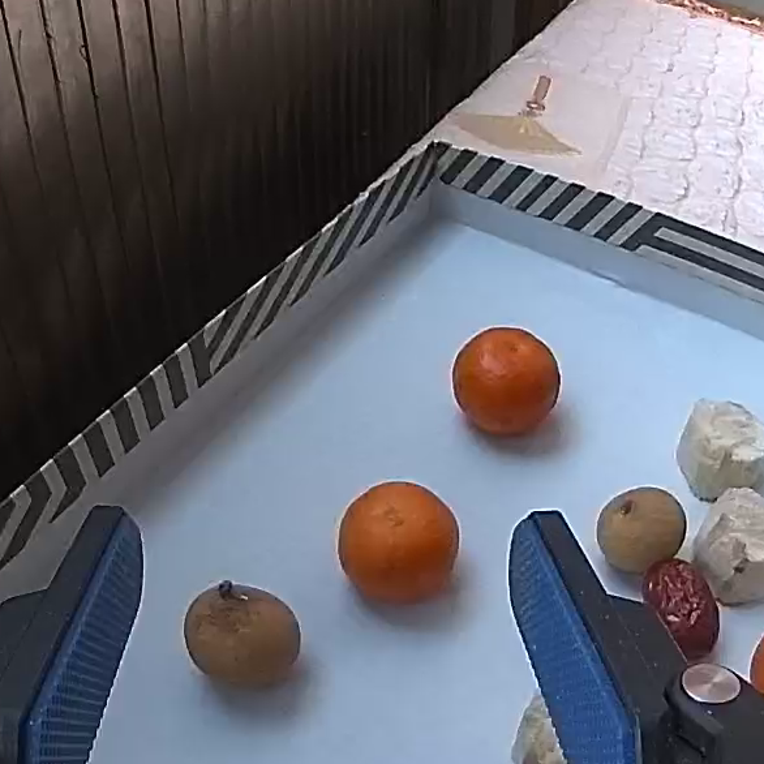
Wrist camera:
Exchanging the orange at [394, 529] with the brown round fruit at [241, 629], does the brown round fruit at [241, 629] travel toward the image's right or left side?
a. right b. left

a.

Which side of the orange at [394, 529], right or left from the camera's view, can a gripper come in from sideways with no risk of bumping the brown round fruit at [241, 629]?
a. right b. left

a.

